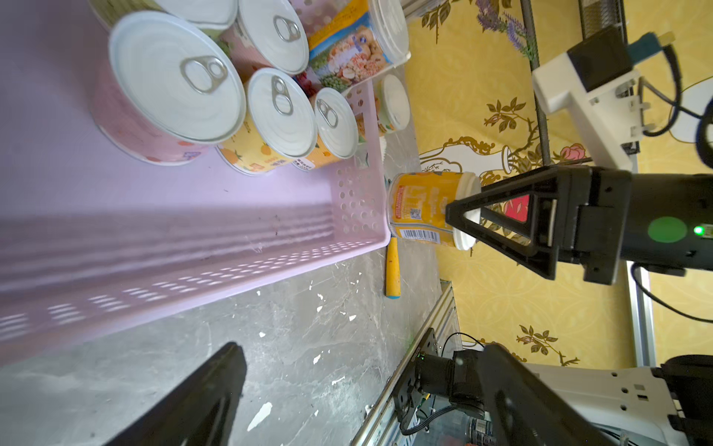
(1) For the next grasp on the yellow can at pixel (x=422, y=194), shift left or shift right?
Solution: Right.
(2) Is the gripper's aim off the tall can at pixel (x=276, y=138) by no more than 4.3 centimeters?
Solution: Nope.
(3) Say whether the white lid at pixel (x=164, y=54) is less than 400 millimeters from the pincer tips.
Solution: Yep.
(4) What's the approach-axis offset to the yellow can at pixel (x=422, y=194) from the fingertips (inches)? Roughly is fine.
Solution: 6 inches.
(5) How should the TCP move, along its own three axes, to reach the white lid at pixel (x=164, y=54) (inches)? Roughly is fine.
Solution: 5 inches to the left, 4 inches up, 4 inches forward.
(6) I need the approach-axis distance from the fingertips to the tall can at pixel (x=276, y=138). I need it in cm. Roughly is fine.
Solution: 15 centimeters.
